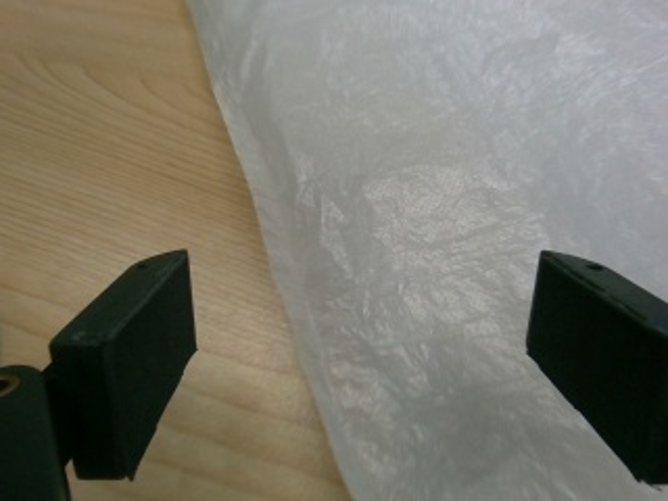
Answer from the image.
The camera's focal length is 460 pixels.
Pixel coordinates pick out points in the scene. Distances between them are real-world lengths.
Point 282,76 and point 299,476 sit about 15 cm from each other.
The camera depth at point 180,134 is 17 cm.
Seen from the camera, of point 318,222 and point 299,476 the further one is point 318,222.
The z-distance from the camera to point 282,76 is 19 cm.
